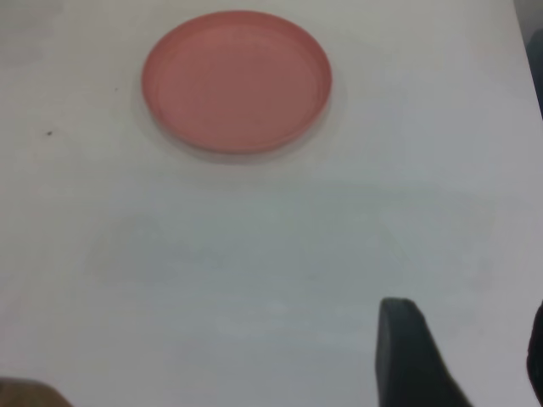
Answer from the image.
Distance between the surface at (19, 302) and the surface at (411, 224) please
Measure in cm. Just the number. 35
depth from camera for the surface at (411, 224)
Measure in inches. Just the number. 19
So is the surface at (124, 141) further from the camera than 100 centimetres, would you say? No.
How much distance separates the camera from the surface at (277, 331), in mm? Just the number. 428
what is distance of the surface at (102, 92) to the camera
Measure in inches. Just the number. 22
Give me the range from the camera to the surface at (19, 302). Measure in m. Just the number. 0.44
